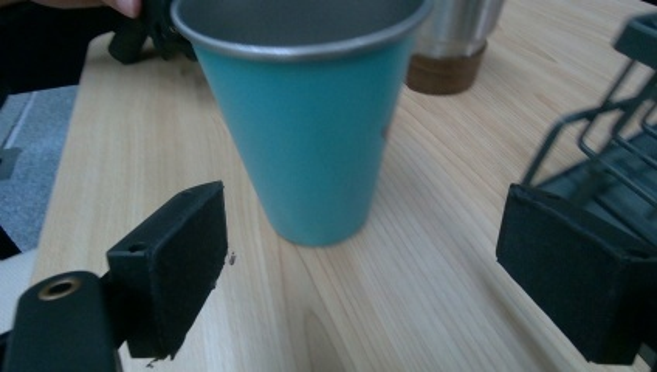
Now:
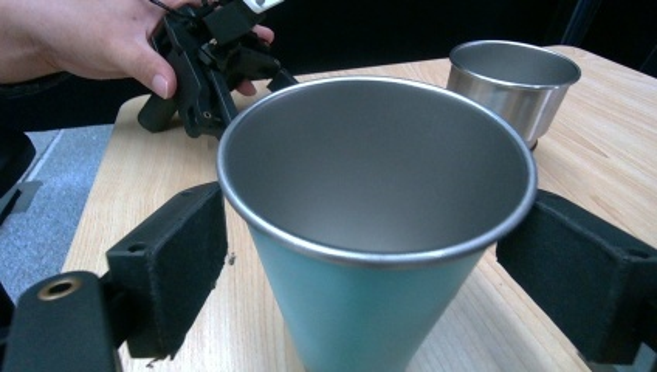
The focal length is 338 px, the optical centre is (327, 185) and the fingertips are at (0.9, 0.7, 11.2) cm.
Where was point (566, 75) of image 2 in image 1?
out of view
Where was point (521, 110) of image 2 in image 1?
[468, 11]
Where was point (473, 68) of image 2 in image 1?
out of view
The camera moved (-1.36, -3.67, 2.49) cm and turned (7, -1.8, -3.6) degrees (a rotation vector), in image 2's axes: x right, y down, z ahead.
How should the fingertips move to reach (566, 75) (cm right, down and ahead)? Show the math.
Same point in image 1: out of view, so can't triangulate
Depth by eye: about 21.2 cm
Right of the camera = (x - centre x) * depth / focal length = (566 - 327) * 21.2 / 338 = 15.0 cm
Down from the camera = (y - centre y) * depth / focal length = (75 - 185) * 21.2 / 338 = -6.9 cm
From the fingertips = (right, down, depth) - fingertips = (15.0, -6.9, 21.2) - (0.9, 0.7, 11.2) = (14.1, -7.6, 10.0) cm
Between the fingers? no
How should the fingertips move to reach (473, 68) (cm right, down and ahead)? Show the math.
Same point in image 1: out of view, so can't triangulate
Depth by eye: about 24.3 cm
Right of the camera = (x - centre x) * depth / focal length = (473 - 327) * 24.3 / 338 = 10.5 cm
Down from the camera = (y - centre y) * depth / focal length = (68 - 185) * 24.3 / 338 = -8.4 cm
From the fingertips = (right, down, depth) - fingertips = (10.5, -8.4, 24.3) - (0.9, 0.7, 11.2) = (9.6, -9.1, 13.1) cm
Between the fingers? no
